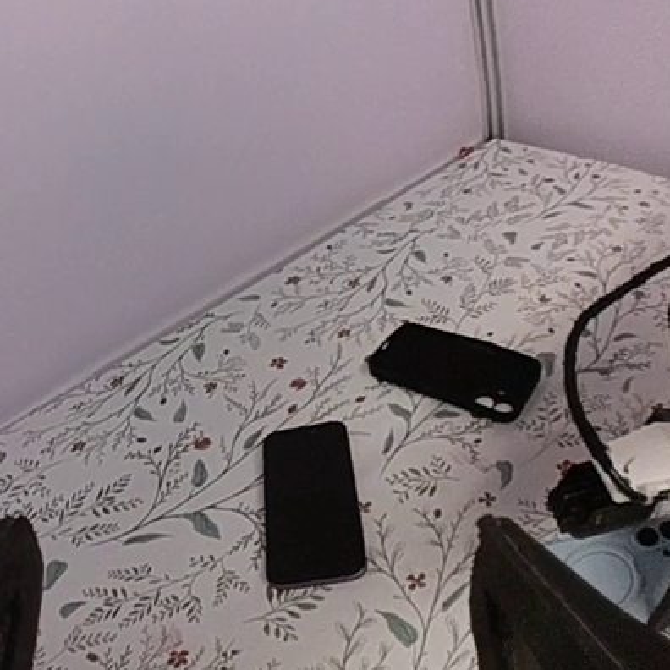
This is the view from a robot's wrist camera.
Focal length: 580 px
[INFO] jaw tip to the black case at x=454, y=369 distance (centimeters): 43.5
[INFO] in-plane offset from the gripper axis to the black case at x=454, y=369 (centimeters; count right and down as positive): (17.9, 20.8)
